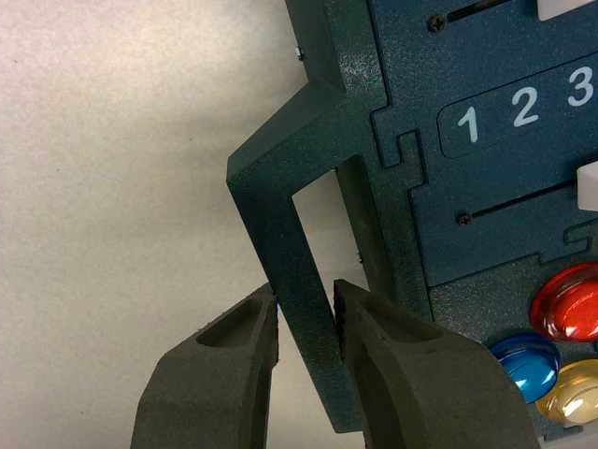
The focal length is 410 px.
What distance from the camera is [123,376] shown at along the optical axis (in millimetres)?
254

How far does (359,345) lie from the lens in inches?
4.45

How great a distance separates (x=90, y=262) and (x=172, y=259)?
4.5 cm

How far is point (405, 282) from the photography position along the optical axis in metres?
0.134

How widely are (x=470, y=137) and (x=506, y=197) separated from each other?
0.024 m

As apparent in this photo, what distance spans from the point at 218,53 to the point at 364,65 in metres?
0.101

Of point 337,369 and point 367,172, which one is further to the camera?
point 337,369

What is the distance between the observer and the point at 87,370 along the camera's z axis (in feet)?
0.814

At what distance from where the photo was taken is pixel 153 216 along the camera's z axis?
0.689ft

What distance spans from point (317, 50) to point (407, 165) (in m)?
0.040

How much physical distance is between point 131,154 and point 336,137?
0.126 metres

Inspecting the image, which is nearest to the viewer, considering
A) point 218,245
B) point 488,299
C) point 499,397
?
point 499,397

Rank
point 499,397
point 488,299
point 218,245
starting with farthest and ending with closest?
point 218,245 > point 488,299 > point 499,397

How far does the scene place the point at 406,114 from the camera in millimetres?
108

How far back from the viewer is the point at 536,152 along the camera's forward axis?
0.118m

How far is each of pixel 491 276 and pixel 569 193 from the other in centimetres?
3.4

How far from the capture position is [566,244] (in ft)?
0.441

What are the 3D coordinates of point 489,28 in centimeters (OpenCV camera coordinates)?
(4.7, -4.8, 10.1)

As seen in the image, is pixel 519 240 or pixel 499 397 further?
pixel 519 240

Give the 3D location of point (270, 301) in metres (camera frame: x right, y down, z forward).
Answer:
(-0.008, 0.022, 0.117)

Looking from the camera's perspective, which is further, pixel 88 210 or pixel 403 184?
pixel 88 210

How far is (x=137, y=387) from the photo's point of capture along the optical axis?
10.22 inches

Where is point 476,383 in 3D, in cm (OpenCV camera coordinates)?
(3.2, 2.8, 7.3)
